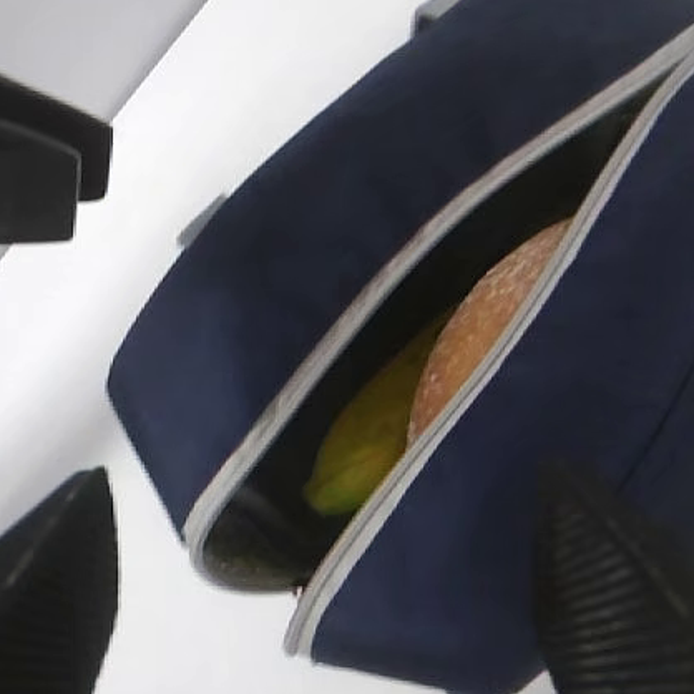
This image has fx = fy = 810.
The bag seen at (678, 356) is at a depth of 19.1cm.
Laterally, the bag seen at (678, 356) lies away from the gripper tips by 8.5cm right.
